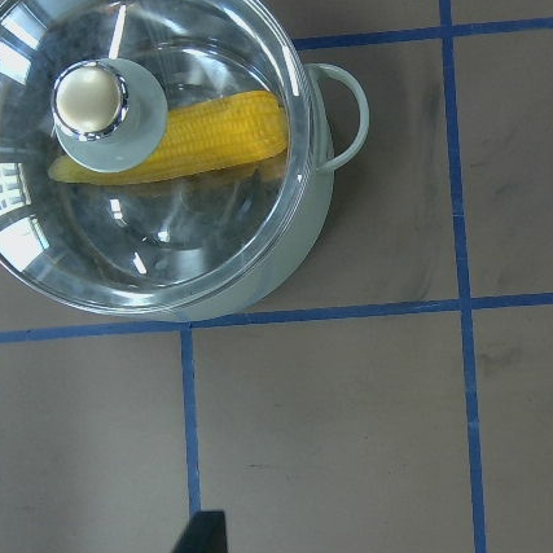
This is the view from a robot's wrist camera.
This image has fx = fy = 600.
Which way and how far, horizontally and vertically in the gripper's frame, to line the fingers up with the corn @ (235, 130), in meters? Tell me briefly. Go 0.102 m left and 0.153 m up.
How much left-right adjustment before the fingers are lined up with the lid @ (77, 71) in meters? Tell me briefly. Probably 0.168 m left.
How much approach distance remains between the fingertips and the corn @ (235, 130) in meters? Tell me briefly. 0.282 m ahead.
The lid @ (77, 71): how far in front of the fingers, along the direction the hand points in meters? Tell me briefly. About 0.184 m, forward only.
